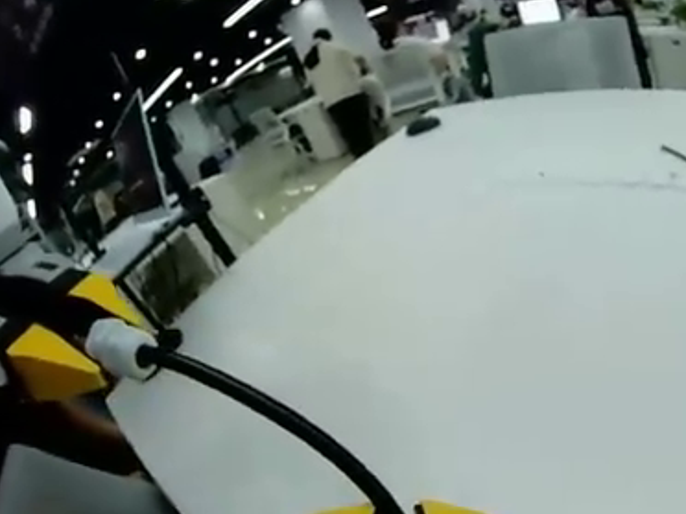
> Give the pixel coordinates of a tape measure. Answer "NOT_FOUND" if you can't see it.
NOT_FOUND
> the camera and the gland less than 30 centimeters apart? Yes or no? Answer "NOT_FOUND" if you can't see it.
yes
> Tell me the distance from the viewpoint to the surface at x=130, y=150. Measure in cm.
72
